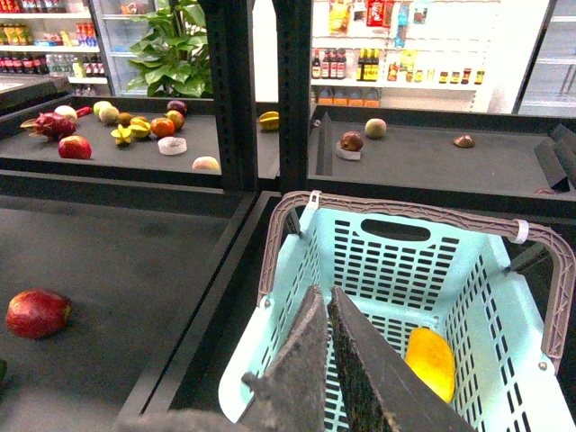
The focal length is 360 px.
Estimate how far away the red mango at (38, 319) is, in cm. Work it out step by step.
Physical span ≈ 8.0 cm
Edges: (38, 289), (38, 338)
Span in the image = 338 - 289 = 49 px
Depth = focal length × physical span / span in the image = 360 × 8.0 / 49 = 58.8 cm
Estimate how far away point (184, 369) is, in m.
0.473
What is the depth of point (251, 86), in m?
0.791
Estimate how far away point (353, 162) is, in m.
1.236
